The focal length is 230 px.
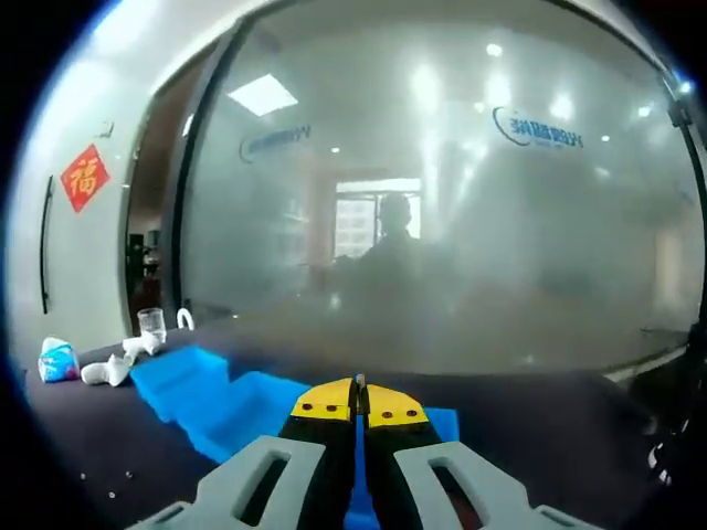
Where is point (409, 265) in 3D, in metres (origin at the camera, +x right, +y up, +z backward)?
(0.083, 0.013, -0.442)

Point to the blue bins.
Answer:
(181,380)

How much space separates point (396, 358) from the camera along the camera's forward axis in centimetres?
46.6

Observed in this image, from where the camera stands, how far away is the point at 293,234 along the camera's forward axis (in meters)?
0.504

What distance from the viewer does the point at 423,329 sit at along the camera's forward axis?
0.445 m

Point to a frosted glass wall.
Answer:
(441, 221)

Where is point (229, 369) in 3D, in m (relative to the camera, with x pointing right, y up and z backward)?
(-0.234, -0.166, -0.328)

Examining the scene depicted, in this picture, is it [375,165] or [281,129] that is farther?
[281,129]

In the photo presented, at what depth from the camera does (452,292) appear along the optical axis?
1.391 ft

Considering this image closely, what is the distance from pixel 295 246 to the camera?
1.656 feet

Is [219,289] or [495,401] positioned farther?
[219,289]

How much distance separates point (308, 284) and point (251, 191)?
0.293 m

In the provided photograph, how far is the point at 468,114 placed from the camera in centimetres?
37.7

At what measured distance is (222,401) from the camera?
0.790ft

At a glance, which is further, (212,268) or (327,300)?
(212,268)

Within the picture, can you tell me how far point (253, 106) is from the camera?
517 millimetres

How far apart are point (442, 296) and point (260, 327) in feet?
1.482

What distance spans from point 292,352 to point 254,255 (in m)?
0.256

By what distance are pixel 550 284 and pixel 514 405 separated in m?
0.249
